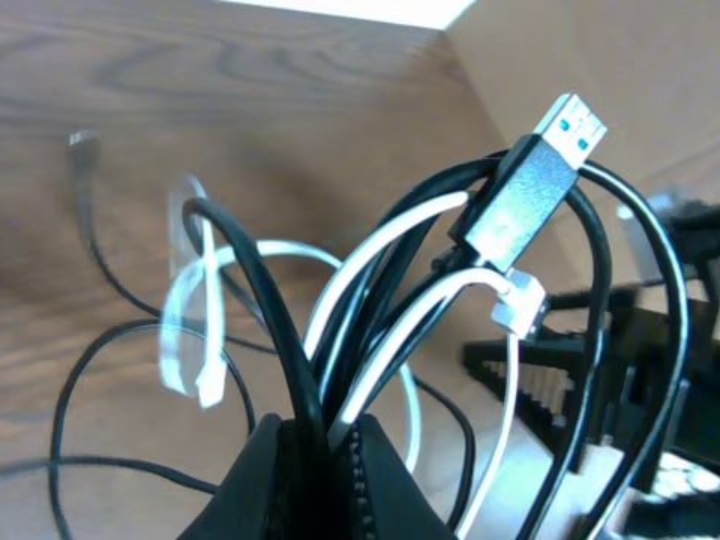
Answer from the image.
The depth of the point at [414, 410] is 50.1cm.
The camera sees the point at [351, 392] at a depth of 9.5cm.
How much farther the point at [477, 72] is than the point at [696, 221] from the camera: 68.5cm.
